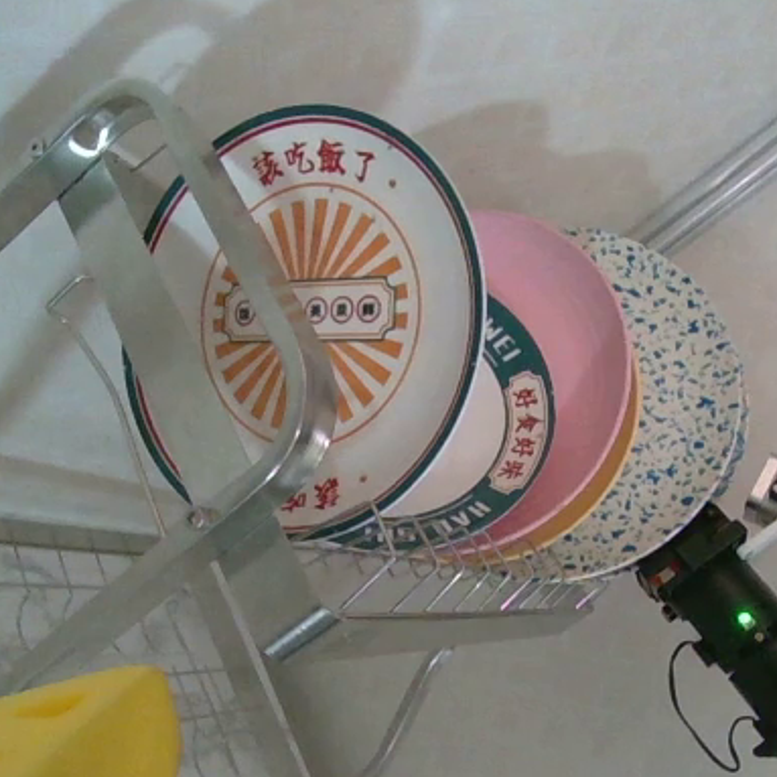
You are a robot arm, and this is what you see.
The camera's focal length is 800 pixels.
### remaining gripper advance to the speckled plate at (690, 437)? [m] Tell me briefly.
0.379 m along the approach axis.

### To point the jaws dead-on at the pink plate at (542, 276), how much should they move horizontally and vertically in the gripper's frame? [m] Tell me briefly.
Shift 0.031 m to the right and 0.055 m down.

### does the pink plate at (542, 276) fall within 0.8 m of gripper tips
yes

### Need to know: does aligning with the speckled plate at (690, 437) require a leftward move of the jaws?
no

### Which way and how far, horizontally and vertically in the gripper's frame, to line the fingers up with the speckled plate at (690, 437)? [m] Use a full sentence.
It's 0.129 m to the right and 0.159 m down in the gripper's frame.

